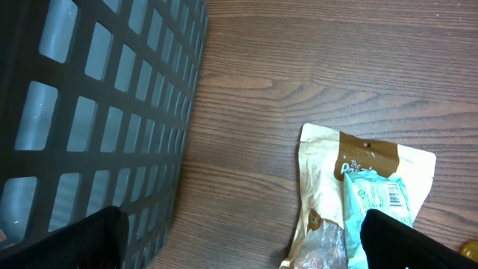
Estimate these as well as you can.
Should the end effector go left or right so it's aligned with the dark basket near <90, 112>?
left
Where is the dark basket near <90, 112> vertically relative to where my hand is pointing, in the wrist camera image? [centimetres] Roughly is fine.
3 centimeters up
how much further forward from the fingertips to the dark basket near <90, 112>
[centimetres] Roughly is fine.
about 4 centimeters
